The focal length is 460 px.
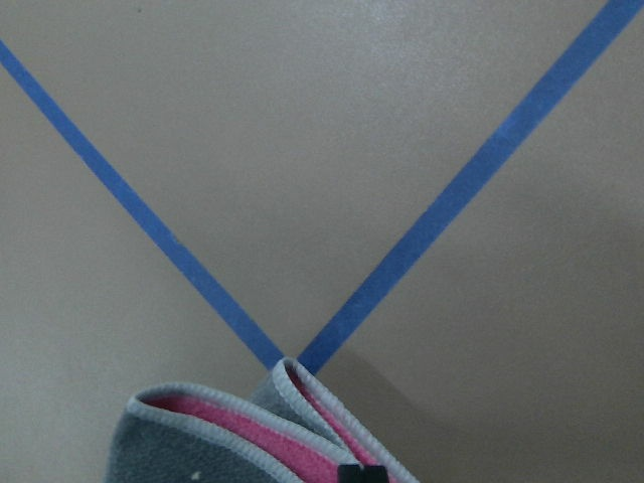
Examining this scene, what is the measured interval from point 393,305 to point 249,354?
0.067 metres

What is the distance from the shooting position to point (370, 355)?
178mm

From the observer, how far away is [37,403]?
0.804 feet

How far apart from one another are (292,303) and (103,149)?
5.28 inches

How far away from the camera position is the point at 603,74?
15.5cm

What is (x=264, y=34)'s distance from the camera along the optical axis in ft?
0.682

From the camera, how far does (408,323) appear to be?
174 mm

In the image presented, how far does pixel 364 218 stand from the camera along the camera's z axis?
183 mm

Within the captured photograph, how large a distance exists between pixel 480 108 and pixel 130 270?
174 millimetres

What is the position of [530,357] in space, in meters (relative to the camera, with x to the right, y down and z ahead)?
(0.071, 0.040, 0.157)

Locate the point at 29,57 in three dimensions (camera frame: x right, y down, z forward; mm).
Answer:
(-170, -106, 269)

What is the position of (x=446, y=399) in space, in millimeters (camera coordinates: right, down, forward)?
(44, 57, 166)

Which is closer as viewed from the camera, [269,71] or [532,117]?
[532,117]

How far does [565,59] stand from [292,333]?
143mm

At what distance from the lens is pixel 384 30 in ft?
0.610

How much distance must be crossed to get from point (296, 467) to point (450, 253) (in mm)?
96

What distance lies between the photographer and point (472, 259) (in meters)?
0.167

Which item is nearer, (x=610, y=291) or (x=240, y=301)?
(x=610, y=291)

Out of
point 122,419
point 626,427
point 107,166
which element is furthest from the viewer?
point 107,166

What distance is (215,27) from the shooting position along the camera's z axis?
0.717 feet

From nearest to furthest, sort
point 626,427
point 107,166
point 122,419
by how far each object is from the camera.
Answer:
point 626,427, point 122,419, point 107,166

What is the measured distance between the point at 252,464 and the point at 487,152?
0.471 feet

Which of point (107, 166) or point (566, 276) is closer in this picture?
point (566, 276)
